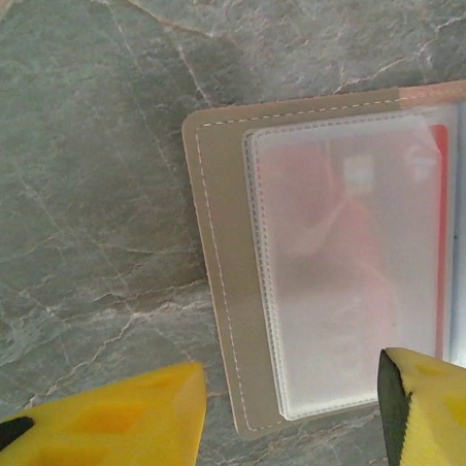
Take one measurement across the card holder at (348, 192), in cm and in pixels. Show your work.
Actual size ~ 5.7 cm
Edge pixels: (259, 276), (446, 252)
Size in the image = sqrt((446 - 259)**2 + (276 - 252)**2) = 189 px
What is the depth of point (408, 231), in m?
0.12
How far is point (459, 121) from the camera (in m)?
0.11
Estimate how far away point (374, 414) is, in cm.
15.1
